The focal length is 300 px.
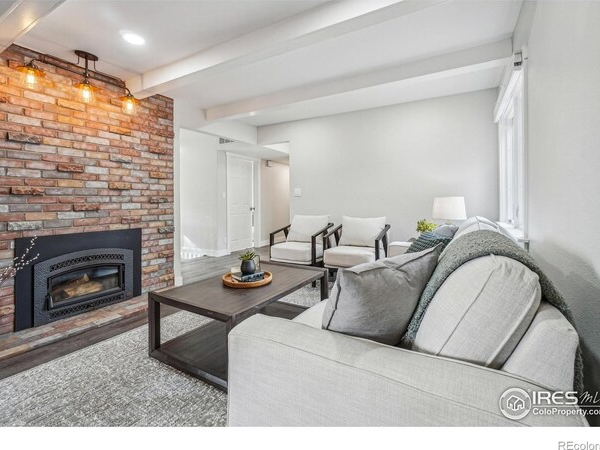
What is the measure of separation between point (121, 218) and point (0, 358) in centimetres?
157

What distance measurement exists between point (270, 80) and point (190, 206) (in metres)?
3.77

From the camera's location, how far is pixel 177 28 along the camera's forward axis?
2.34 metres

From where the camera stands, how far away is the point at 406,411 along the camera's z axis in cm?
71

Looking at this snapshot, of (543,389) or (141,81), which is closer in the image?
(543,389)

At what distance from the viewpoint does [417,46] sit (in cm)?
263

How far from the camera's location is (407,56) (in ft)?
9.22

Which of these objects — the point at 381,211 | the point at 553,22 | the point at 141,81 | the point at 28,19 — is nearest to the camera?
the point at 553,22

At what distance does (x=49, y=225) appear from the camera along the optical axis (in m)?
2.70

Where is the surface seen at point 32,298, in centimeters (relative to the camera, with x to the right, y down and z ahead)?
(-228, 63, 257)

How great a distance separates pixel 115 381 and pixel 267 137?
445cm

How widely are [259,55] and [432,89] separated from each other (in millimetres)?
2365

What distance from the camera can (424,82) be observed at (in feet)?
11.4

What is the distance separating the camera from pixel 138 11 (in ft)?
7.04

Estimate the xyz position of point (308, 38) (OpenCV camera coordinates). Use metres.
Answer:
(0.06, -1.36, 2.19)

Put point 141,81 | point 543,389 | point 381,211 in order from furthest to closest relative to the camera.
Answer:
1. point 381,211
2. point 141,81
3. point 543,389

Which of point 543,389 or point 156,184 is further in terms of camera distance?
point 156,184

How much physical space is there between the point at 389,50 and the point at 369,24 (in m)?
0.82

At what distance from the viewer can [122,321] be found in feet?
8.91

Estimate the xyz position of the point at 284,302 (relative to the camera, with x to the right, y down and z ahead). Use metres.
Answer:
(-0.15, 0.75, 2.90)

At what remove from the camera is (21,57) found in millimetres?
2545

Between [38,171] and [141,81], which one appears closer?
[38,171]

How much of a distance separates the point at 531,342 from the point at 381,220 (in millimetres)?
3393
